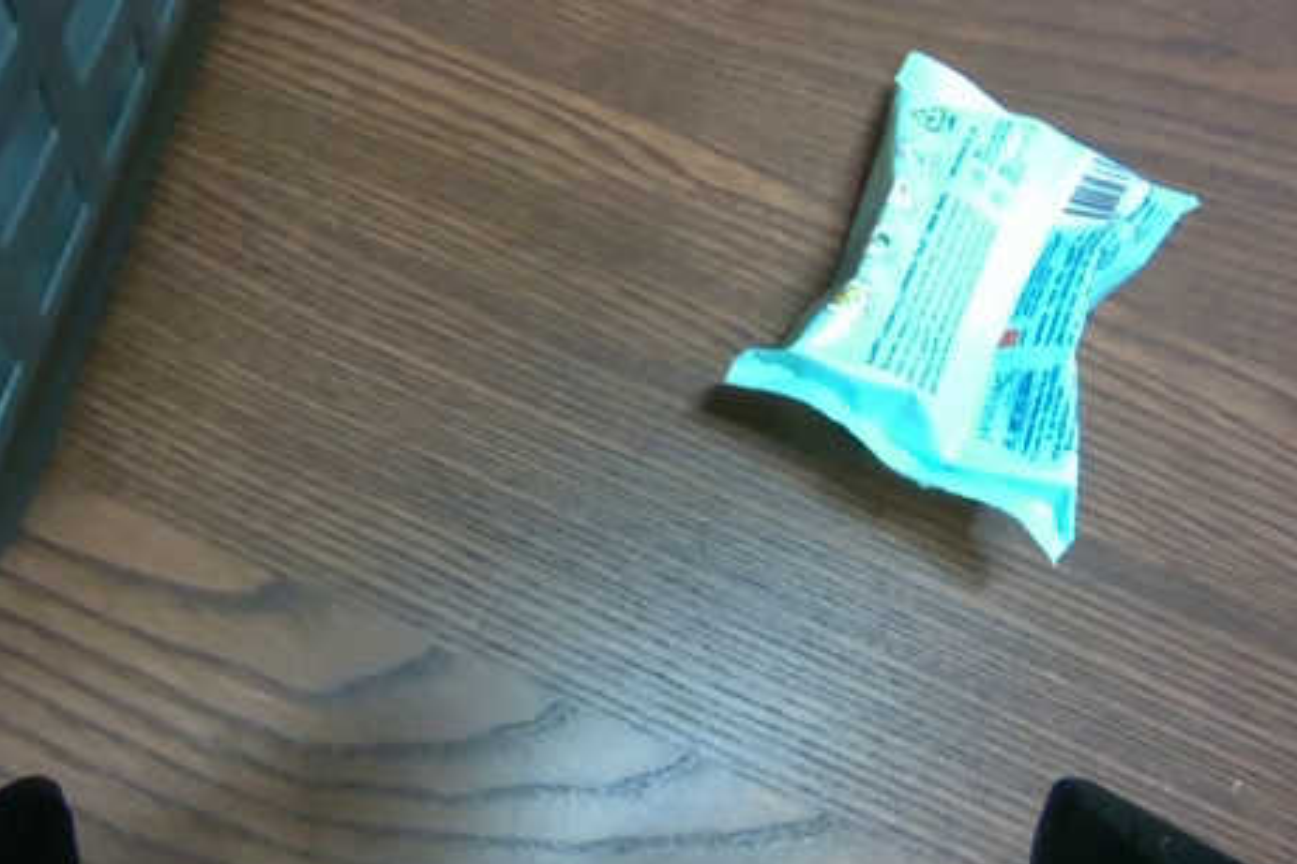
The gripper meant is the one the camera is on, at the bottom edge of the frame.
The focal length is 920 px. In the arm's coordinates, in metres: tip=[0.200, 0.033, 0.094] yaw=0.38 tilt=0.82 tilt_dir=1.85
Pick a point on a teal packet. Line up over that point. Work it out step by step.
Teal packet: at (1005, 229)
Spot straight below the gripper: (478, 840)
Gap right in the picture ≈ 0.126 m
Gap up in the picture ≈ 0.146 m
Picture right, in the arm's axes = (cos(yaw), sin(yaw)) = (cos(0.38), sin(0.38)) = (0.929, 0.371)
Picture up, in the arm's axes = (-sin(yaw), cos(yaw)) = (-0.371, 0.929)
Move = gap right · picture right + gap up · picture up = 0.126 · (0.929, 0.371) + 0.146 · (-0.371, 0.929) = (0.063, 0.182) m
New position = tip + move = (0.200, 0.033) + (0.063, 0.182) = (0.263, 0.215) m
Distance to move = √(0.063² + 0.182²) = 0.193 m
Lined up already (within 0.02 m)? 0.193 ≥ 0.02, so no
